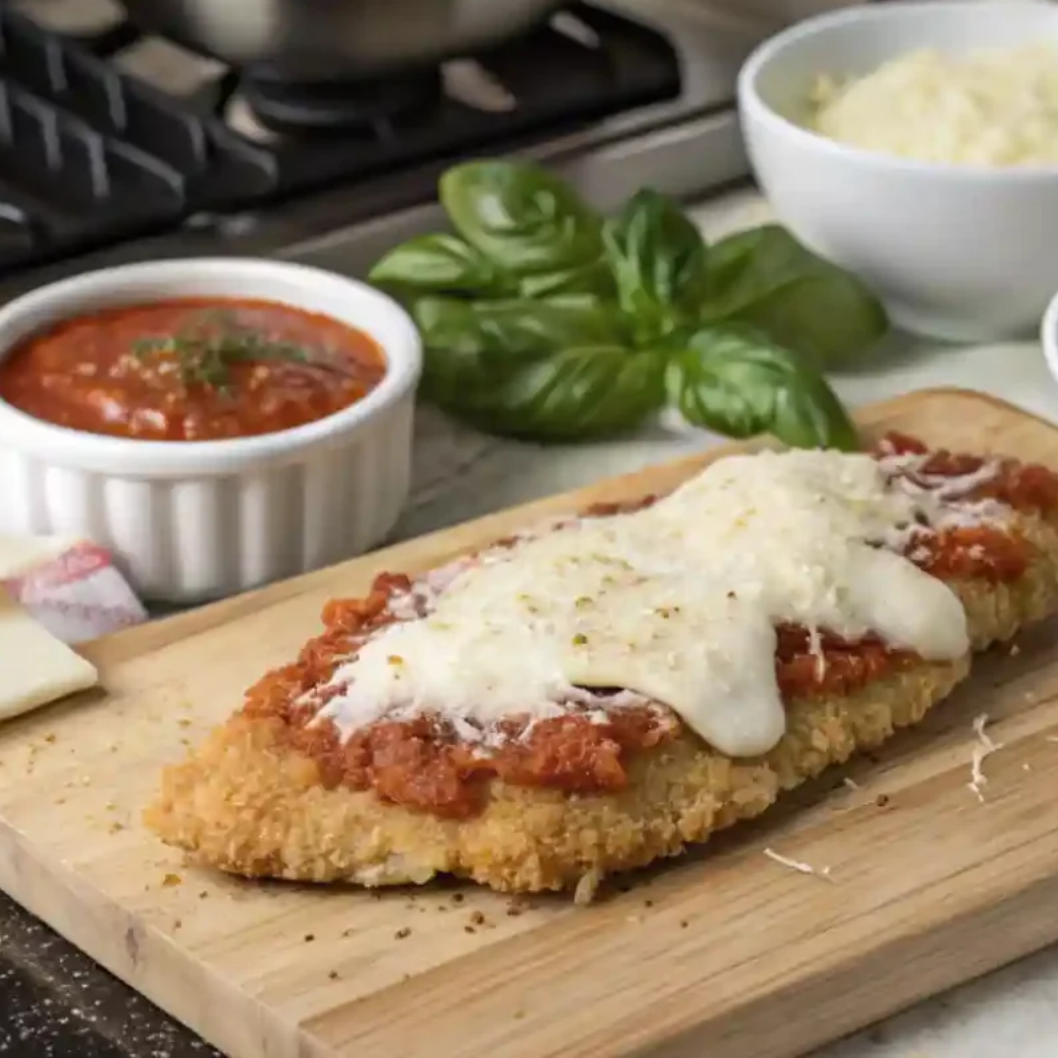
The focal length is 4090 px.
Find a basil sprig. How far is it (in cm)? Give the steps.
Location: (624, 316)
Opposite edges: (375, 271), (857, 353)
Apparent size = sqrt((857 - 375)**2 + (353 - 271)**2) = 489 px
Actual size ~ 13.2 cm
Depth = focal length * actual size / apparent size = 4090 * 13.2 / 489 = 110.4 cm
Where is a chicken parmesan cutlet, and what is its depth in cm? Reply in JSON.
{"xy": [624, 673], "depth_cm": 89.1}
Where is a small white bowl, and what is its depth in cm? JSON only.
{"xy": [201, 483], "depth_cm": 99.6}
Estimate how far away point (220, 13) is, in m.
1.188
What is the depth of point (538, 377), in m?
1.078
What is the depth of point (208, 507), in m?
1.000
